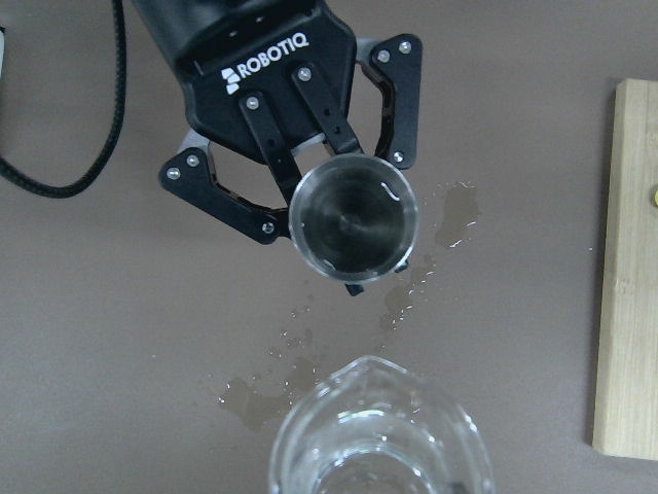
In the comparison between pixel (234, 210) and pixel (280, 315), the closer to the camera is pixel (234, 210).
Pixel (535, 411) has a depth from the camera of 41.6 cm.
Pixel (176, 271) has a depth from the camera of 42.6 cm.
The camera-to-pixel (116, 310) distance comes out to 42.6 cm.
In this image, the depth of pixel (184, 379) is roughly 42.2 cm.
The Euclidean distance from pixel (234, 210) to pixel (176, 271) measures 24.3 cm.
